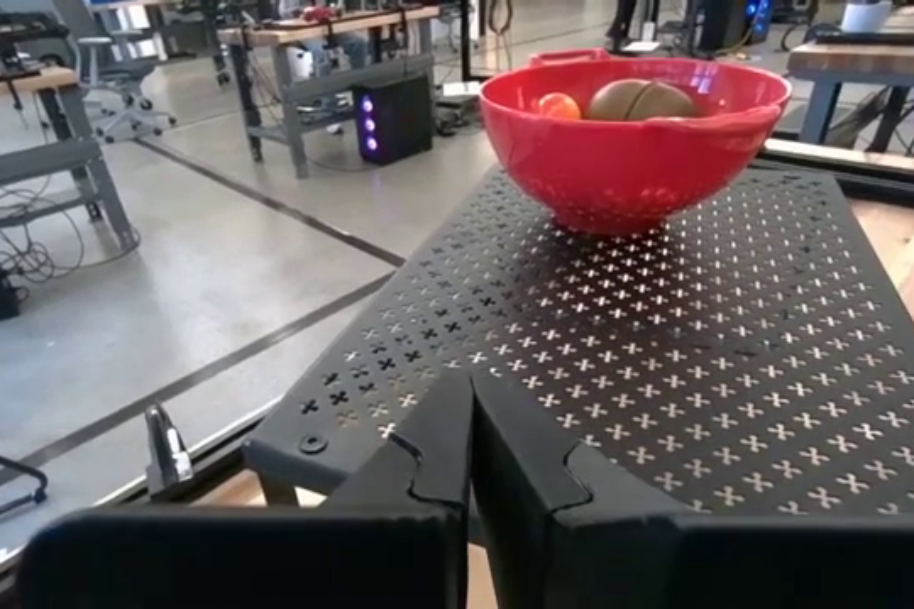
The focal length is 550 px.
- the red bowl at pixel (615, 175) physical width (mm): 121
